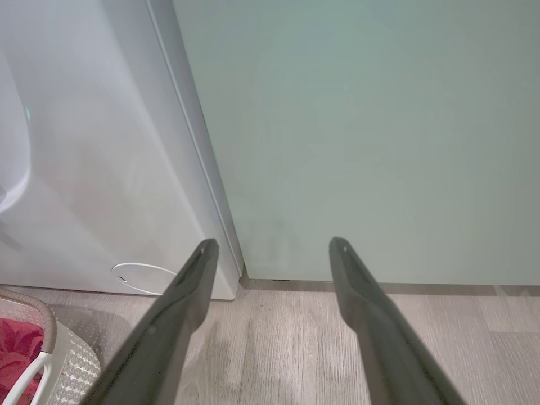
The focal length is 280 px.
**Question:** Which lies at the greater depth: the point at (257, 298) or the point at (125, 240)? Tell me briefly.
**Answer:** The point at (257, 298).

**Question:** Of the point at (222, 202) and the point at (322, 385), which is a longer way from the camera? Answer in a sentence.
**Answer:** The point at (322, 385) is further away.

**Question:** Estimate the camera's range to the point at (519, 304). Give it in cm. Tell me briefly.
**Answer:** Close to 44.2 centimeters.

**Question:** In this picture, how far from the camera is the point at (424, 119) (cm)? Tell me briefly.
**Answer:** 20.6 centimeters or so.

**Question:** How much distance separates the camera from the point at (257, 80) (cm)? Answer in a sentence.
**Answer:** The camera is 19.6 centimeters from the point at (257, 80).

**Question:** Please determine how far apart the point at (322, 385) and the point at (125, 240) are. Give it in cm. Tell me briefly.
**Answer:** About 34.2 centimeters.

